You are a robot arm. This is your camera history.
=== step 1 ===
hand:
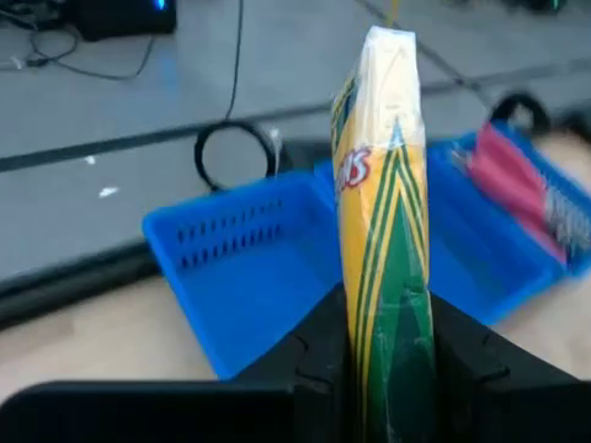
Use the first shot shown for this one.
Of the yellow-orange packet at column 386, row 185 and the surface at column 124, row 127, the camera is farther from the surface at column 124, row 127.
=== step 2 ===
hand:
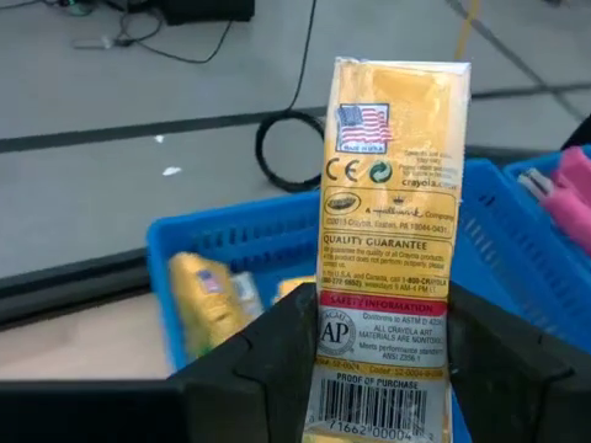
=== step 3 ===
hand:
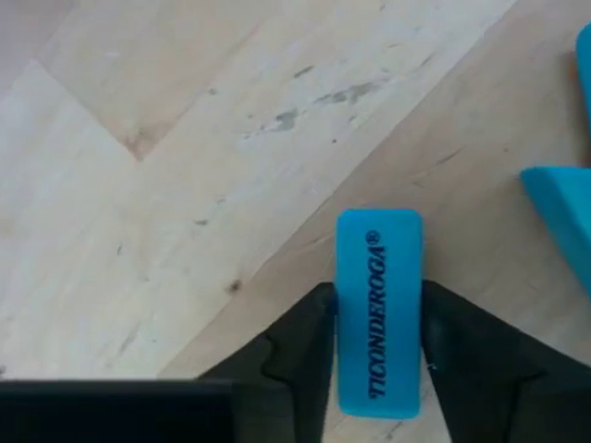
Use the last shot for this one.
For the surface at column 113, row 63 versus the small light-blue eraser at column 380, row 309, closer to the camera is the small light-blue eraser at column 380, row 309.
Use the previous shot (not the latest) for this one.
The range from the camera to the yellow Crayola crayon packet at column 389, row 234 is 4 in.
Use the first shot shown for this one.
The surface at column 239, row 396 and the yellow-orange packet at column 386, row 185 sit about 2 in from each other.
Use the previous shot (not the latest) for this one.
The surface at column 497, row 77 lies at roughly 83 in from the camera.
